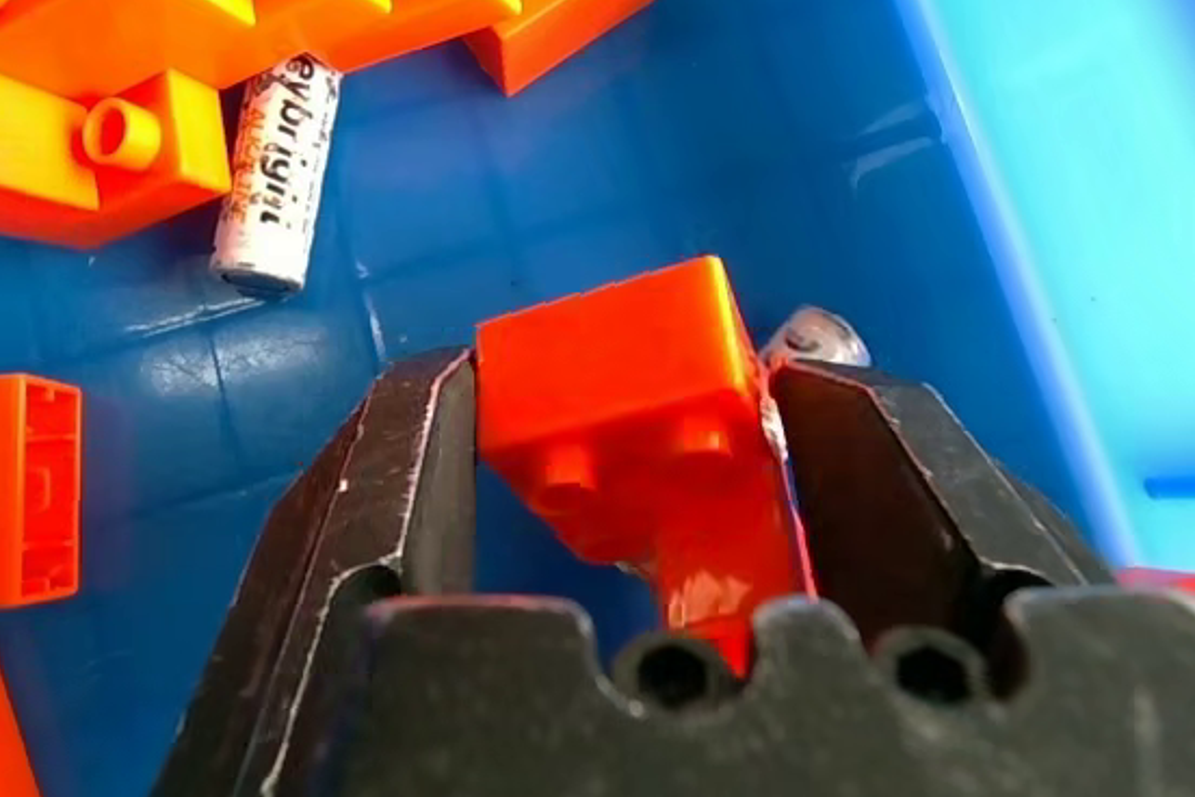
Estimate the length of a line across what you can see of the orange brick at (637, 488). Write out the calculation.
Actual size ≈ 2.9 cm
Endpoints: (542, 517), (779, 447)
Apparent size = √((779 − 542)² + (517 − 447)²) = 247 px
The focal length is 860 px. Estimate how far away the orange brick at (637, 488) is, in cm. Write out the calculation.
Depth = focal length × actual size ÷ apparent size = 860 × 2.9 ÷ 247 = 10.1 cm
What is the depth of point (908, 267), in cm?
13.5
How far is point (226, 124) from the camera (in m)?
0.129
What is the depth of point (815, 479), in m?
0.101
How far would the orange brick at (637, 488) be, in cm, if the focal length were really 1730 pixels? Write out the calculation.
Depth = focal length × actual size ÷ apparent size = 1730 × 2.9 ÷ 247 = 20.3 cm
